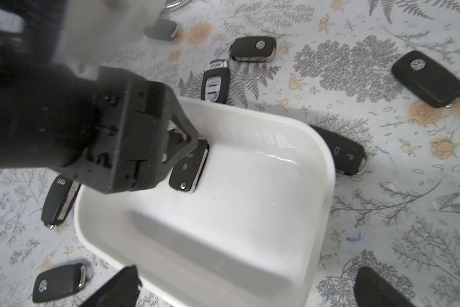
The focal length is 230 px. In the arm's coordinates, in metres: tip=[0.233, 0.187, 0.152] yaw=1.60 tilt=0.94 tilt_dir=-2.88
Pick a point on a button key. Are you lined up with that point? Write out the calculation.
Button key: at (186, 169)
Spot straight below the gripper: (289, 271)
Error right in the picture ≈ -0.109 m
Error up in the picture ≈ 0.099 m
Picture right, in the arm's axes = (cos(yaw), sin(yaw)) = (cos(1.60), sin(1.60)) = (-0.029, 1.000)
Picture up, in the arm's axes = (-sin(yaw), cos(yaw)) = (-1.000, -0.029)
Move = error right · picture right + error up · picture up = -0.109 · (-0.029, 1.000) + 0.099 · (-1.000, -0.029) = (-0.096, -0.112) m
Target = tip + move = (0.233, 0.187) + (-0.096, -0.112) = (0.137, 0.075) m
Length of the move = √((-0.096)² + (-0.112)²) = 0.148 m
Lined up (within 0.02 m)? 0.148 ≥ 0.02, so no
